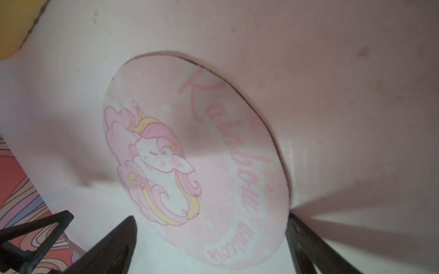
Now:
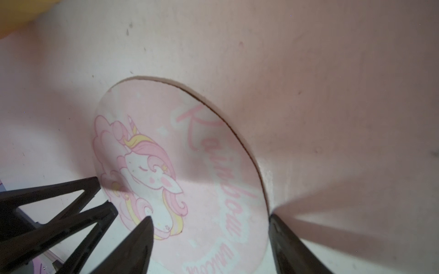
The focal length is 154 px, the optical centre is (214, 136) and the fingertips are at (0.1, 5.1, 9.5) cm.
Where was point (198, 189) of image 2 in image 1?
[209, 163]
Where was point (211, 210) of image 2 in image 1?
[225, 185]
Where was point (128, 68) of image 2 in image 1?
[118, 53]
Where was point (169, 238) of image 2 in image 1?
[187, 222]
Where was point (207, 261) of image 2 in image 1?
[227, 242]
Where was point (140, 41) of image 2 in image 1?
[110, 24]
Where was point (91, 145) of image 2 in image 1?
[105, 139]
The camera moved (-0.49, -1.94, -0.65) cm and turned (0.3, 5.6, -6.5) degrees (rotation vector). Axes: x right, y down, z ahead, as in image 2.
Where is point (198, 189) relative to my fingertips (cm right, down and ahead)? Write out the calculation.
Match in image 1: (209, 163)
Lens distortion: small, but non-square pixels can throw off triangulation
Estimated depth ≈ 11.5 cm
Right of the camera ≈ -1.2 cm
Down from the camera ≈ 3.7 cm
Offset = (right, down, depth) - fingertips = (-1.2, 3.7, 11.5) - (0.1, 5.1, 9.5) = (-1.3, -1.4, 2.0) cm
Between the fingers? no
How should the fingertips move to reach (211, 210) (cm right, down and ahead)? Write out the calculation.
Match in image 1: (225, 185)
Lens distortion: small
Without the rotation = (225, 185) rotated by (-0.3, -5.6, 6.5) degrees = (204, 186)
Parallax in y = 186 - 210 = -24 px
Pixels from centre = 186 - 136 = 50 px
Depth = (focal length * move down - pixels from centre * move ahead) / parallax = (154 * (-1.94) - 50 * (-0.65)) / (-24) = (-298.76 - (-32.5)) / (-24) = -266.26 / (-24) = 11.1 cm
Right of the camera ≈ -0.2 cm
Down from the camera ≈ 5.0 cm
Offset = (right, down, depth) - fingertips = (-0.2, 5.0, 11.1) - (0.1, 5.1, 9.5) = (-0.3, -0.1, 1.6) cm
Between the fingers? maybe
